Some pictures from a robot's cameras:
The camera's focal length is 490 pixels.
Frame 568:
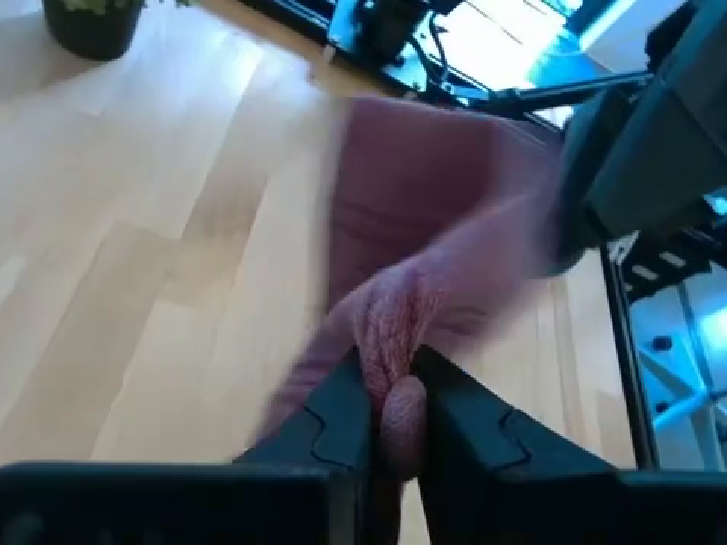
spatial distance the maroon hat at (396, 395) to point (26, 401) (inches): 10.8
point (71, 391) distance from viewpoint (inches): 11.0
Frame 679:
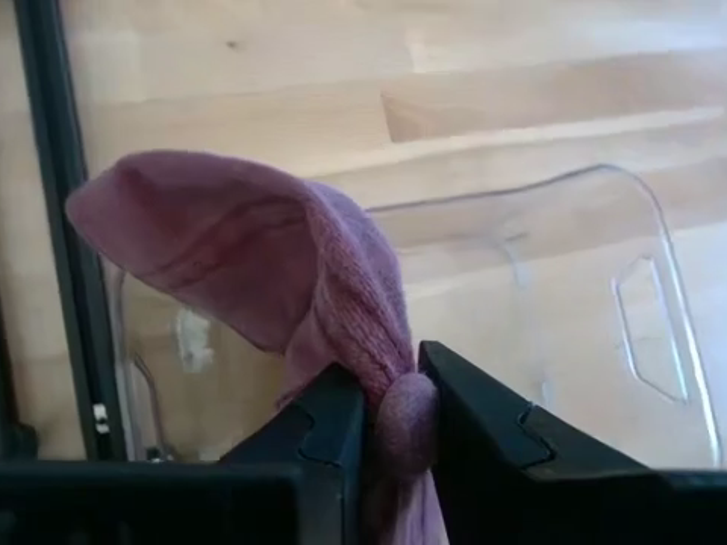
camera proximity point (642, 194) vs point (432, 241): point (432, 241)
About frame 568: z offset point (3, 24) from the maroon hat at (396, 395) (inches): 11.3
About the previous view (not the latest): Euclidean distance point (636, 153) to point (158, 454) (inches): 11.3
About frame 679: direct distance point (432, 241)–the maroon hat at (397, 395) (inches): 10.0
